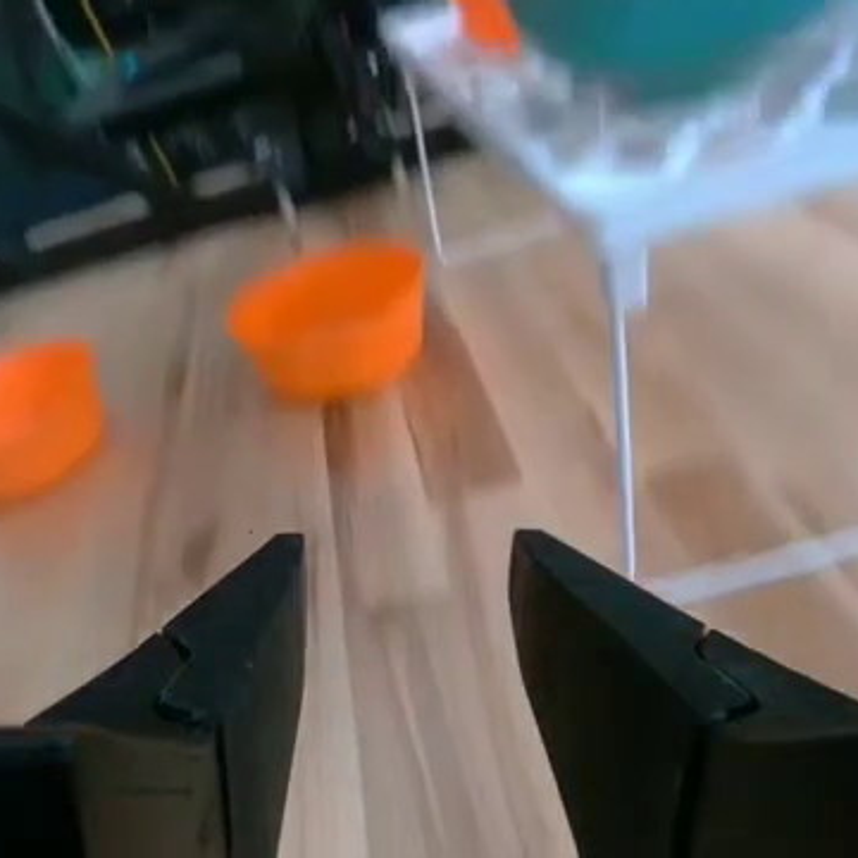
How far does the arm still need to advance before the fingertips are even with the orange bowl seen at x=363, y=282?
39.7 cm.

